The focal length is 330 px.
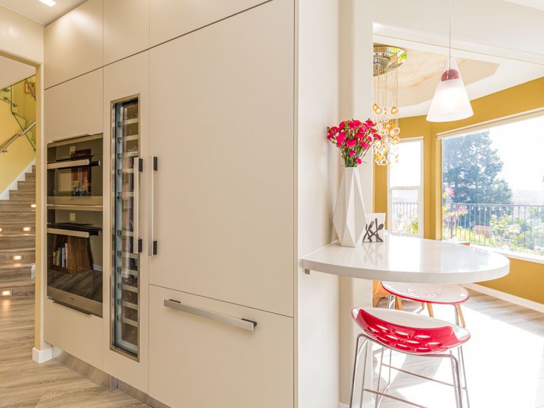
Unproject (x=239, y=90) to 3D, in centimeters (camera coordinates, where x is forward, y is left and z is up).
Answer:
(154, 15, 53)

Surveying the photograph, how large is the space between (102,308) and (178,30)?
180 cm

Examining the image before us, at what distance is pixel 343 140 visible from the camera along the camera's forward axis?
1688 millimetres

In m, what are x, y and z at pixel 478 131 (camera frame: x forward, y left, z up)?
(4.95, -3.03, 1.06)

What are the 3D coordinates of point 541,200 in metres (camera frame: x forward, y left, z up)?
(4.24, -3.36, 0.04)

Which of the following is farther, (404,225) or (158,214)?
(404,225)

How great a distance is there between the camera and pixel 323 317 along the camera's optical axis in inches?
67.0

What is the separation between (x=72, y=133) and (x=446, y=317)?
13.6ft

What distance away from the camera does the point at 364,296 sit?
80.3 inches

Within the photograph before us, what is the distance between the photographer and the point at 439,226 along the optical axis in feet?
18.4

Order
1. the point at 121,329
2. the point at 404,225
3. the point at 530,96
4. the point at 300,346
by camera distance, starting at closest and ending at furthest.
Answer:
1. the point at 300,346
2. the point at 121,329
3. the point at 530,96
4. the point at 404,225

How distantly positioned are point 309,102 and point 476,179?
15.0 ft

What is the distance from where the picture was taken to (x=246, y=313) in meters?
1.53

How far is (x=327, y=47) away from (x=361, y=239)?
105 cm

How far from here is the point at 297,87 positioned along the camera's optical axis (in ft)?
4.51

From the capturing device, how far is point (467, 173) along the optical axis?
518 cm

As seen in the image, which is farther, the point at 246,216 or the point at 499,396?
the point at 499,396

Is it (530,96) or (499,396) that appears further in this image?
(530,96)

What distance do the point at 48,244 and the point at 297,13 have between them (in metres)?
2.54

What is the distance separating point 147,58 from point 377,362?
2767 mm

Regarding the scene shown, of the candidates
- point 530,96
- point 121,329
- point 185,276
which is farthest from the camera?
point 530,96

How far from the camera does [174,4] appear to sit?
1.79 meters

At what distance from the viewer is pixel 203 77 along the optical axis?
1676 mm
